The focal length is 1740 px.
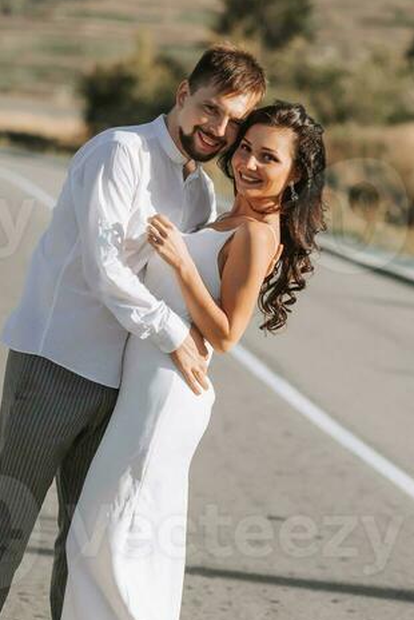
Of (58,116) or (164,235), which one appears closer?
(164,235)

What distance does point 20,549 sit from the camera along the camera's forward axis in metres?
5.08

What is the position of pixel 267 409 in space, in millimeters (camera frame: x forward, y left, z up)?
(11291, -393, -642)

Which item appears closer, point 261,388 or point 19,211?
point 261,388

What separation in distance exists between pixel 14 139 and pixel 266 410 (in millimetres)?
44852

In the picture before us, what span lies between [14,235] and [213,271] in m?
17.5

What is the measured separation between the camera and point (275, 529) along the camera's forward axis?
7996 mm

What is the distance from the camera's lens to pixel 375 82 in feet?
163

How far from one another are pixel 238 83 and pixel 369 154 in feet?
95.5

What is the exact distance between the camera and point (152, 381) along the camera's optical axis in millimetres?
4914

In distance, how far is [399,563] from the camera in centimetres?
761

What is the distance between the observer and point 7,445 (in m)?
5.00

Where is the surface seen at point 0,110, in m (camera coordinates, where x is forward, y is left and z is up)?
(76.47, 9.08, 8.78)

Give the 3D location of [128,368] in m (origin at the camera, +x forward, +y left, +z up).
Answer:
(4.95, 0.22, -0.16)

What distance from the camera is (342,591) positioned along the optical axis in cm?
706

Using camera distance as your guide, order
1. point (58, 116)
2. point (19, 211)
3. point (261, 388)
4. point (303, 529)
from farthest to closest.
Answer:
point (58, 116)
point (19, 211)
point (261, 388)
point (303, 529)

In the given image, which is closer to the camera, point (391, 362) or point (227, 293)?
point (227, 293)

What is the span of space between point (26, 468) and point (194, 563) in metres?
2.53

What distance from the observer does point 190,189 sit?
5.09 m

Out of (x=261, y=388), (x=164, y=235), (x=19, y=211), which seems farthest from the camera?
(x=19, y=211)

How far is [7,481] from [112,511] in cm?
32

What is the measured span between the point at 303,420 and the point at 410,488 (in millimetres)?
1898

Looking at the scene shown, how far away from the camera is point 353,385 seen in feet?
41.2
